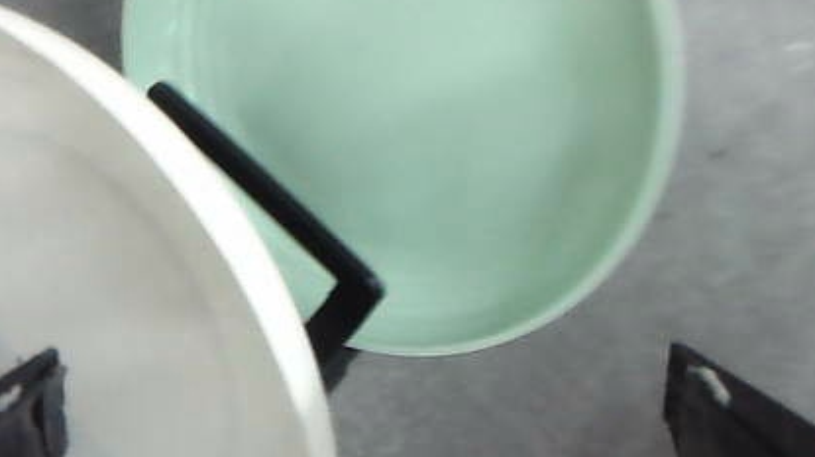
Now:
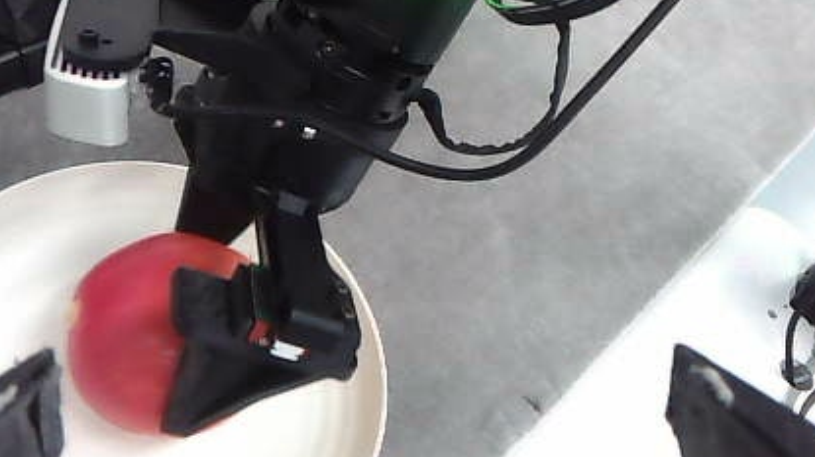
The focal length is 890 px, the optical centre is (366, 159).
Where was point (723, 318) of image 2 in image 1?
out of view
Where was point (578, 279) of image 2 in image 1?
out of view
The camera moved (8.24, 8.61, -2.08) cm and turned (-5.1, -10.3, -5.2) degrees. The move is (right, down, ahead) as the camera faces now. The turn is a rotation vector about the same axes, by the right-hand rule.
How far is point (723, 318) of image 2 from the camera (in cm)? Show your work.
Match in image 1: out of view, so can't triangulate
Estimated depth: about 50.8 cm
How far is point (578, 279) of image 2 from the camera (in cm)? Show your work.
Match in image 1: out of view, so can't triangulate
Estimated depth: about 49.4 cm
